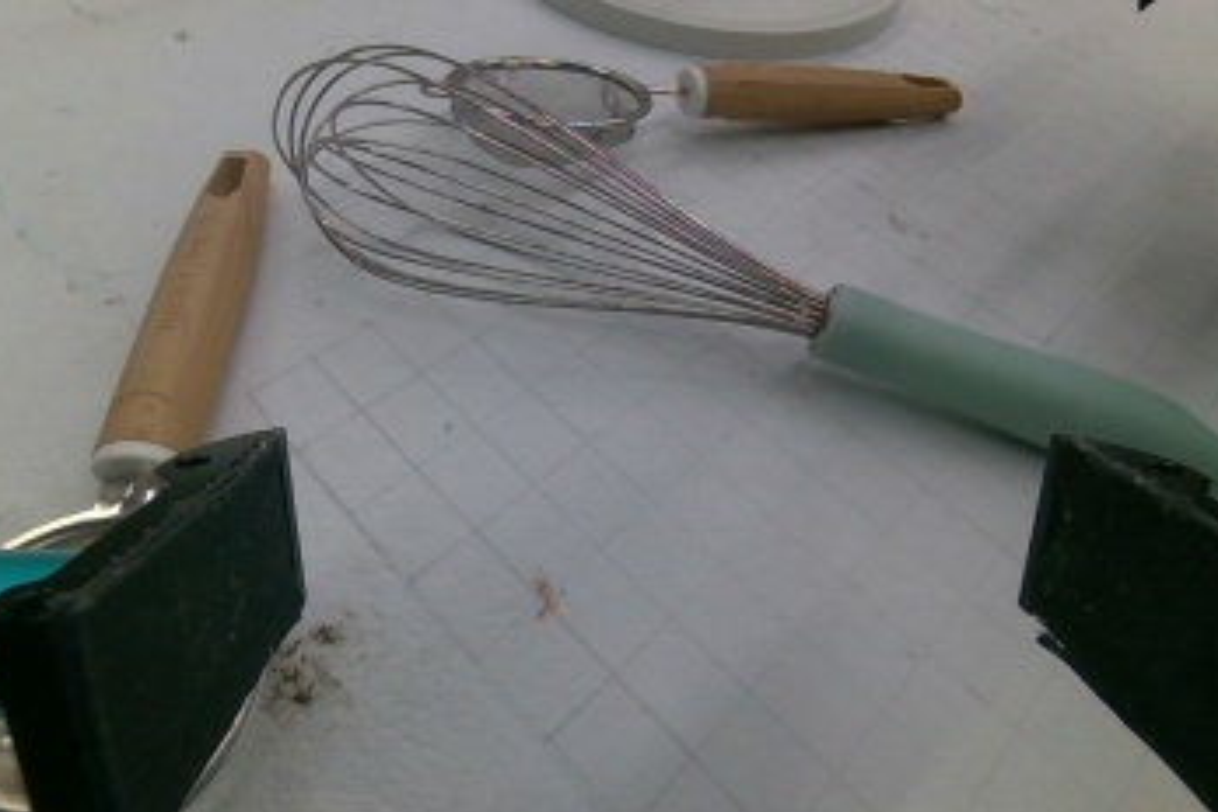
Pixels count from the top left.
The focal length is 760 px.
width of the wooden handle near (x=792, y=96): 0.8 inches
